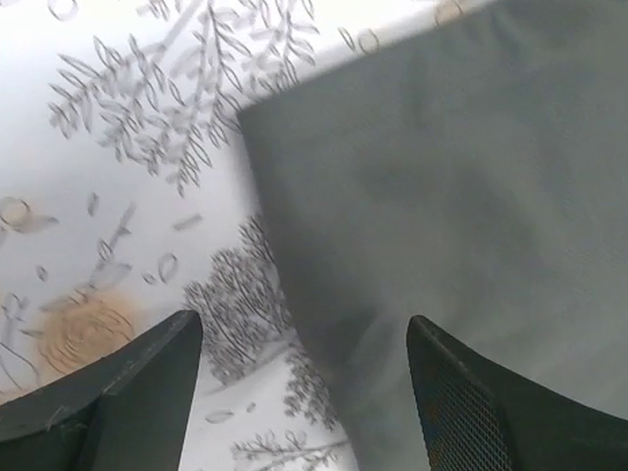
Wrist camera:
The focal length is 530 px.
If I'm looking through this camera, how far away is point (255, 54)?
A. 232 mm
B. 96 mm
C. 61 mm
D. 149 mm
D.
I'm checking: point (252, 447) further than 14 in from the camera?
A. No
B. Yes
A.
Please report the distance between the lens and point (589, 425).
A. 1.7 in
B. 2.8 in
B.
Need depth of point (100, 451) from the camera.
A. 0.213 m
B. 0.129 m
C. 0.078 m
C.
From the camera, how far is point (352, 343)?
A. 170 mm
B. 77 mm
A.
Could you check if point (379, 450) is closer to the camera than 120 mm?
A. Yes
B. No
B.
